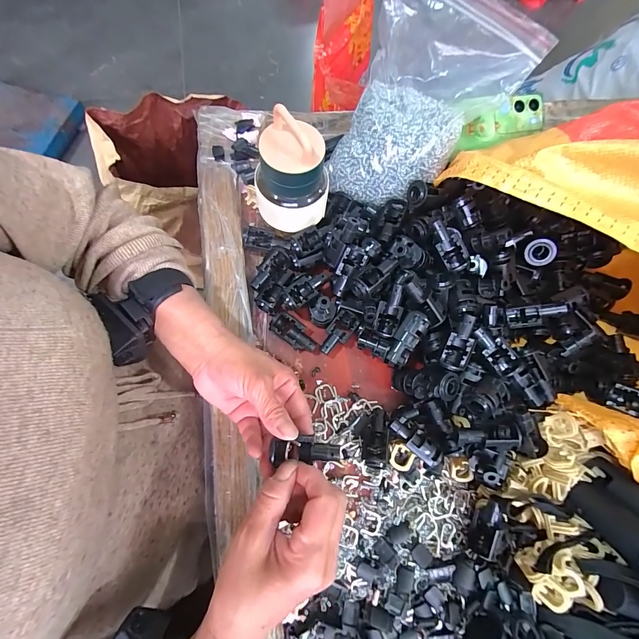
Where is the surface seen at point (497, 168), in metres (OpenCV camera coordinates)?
(0.160, -0.136, 0.280)

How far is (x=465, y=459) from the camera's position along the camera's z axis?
30.5 cm

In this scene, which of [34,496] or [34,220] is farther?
[34,220]

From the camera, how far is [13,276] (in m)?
0.198

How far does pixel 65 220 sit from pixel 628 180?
0.473m

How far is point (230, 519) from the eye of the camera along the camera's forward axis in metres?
0.279

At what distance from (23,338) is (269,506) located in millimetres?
182

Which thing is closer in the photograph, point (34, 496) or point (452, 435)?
point (34, 496)

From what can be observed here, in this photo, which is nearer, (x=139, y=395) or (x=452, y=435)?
(x=139, y=395)

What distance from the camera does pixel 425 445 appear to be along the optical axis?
288 mm

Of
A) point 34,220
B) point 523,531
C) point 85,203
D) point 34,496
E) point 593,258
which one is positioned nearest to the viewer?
point 34,496

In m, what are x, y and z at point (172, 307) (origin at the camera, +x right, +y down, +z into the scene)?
(-0.128, -0.010, 0.271)

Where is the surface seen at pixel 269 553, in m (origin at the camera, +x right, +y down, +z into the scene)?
(-0.031, 0.146, 0.195)

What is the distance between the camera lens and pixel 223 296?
1.097 feet

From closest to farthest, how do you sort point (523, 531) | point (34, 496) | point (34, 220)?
point (34, 496) < point (34, 220) < point (523, 531)

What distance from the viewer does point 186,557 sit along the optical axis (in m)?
0.313

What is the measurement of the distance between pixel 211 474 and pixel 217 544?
0.184ft

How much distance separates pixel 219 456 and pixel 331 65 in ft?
2.252

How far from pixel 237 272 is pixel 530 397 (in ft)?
1.072

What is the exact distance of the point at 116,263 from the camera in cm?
27.3

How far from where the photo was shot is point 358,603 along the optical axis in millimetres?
275

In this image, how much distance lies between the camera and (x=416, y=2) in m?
0.272

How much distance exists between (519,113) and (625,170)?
0.610 ft
